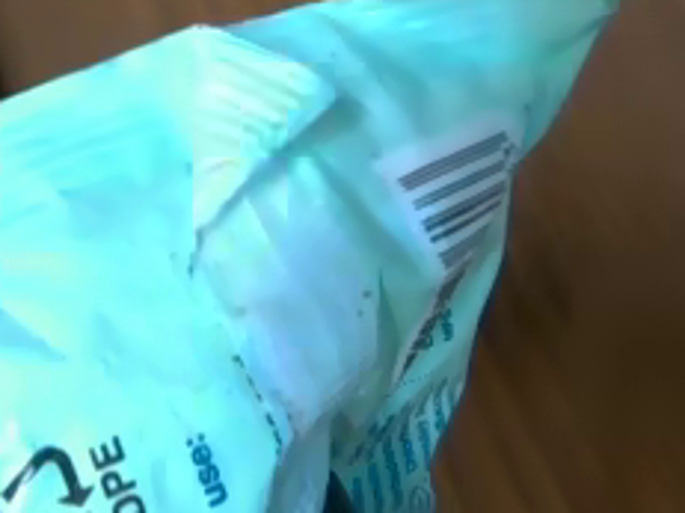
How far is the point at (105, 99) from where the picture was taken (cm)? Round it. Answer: 7 centimetres
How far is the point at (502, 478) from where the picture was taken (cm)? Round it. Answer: 33 centimetres
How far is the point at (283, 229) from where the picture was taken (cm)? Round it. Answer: 8 centimetres
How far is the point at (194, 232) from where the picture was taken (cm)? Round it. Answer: 7 centimetres
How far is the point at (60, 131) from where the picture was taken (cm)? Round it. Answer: 7 centimetres
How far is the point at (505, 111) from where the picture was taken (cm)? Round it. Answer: 10 centimetres
